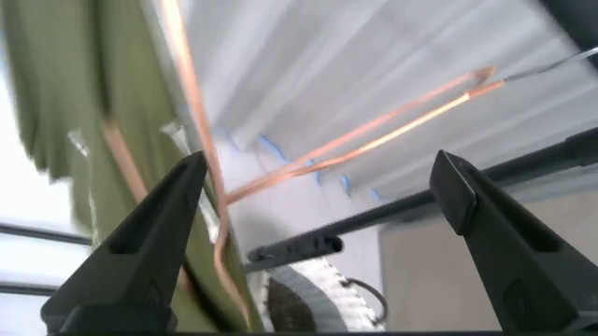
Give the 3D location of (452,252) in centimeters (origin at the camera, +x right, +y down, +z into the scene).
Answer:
(65.8, 36.1, 127.4)

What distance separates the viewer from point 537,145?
109.8cm

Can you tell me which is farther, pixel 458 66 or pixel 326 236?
pixel 458 66

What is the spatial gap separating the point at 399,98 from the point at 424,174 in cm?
51.6

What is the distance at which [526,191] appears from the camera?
3.819ft

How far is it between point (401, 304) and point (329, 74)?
1070mm

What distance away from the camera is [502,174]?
26.0cm

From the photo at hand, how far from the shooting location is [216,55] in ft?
2.998

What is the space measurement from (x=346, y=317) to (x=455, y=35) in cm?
83.3

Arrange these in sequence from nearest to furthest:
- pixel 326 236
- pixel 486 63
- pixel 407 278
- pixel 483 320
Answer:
1. pixel 326 236
2. pixel 486 63
3. pixel 483 320
4. pixel 407 278

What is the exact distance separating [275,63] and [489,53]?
0.593m

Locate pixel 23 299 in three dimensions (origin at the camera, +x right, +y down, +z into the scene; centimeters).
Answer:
(-70.7, 34.3, 77.7)

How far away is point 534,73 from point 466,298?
33.27 inches

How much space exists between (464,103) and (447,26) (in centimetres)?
28.6

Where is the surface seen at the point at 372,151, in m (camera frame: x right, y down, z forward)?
(0.308, -0.063, 1.246)

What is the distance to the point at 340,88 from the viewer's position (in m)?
1.004

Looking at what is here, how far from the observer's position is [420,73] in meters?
0.910

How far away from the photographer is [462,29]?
778 mm

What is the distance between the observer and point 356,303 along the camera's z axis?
2.648ft

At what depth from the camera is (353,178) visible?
4.915 ft

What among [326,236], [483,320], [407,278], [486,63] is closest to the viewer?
[326,236]

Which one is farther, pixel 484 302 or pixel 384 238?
pixel 384 238
